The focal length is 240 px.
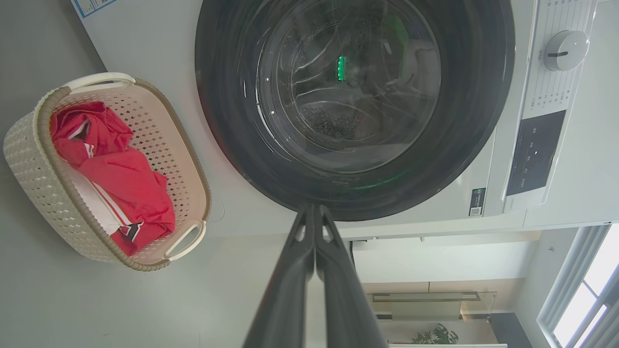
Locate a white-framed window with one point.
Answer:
[584, 290]

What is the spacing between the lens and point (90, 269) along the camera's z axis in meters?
0.38

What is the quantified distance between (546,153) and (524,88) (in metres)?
0.15

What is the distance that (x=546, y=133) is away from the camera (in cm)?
40.7

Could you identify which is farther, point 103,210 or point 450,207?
point 450,207

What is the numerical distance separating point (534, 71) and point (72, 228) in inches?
28.46

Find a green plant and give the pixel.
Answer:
[434,334]

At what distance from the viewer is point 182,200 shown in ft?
1.58

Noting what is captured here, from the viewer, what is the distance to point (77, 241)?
0.32 meters

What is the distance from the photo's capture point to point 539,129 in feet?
1.32

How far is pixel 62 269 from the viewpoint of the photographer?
13.47 inches

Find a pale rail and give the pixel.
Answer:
[426, 294]

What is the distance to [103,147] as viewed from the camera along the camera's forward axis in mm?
351

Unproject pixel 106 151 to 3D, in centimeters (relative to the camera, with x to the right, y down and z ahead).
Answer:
(-32.2, -5.5, 35.5)

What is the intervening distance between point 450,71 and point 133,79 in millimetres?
486

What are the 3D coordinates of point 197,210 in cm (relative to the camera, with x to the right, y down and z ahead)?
(-23.5, 5.0, 47.9)

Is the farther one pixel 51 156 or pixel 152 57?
pixel 152 57

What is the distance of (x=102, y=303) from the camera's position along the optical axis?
39.8 centimetres

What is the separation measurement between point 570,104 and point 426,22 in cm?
29.5

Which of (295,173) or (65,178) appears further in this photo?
(295,173)
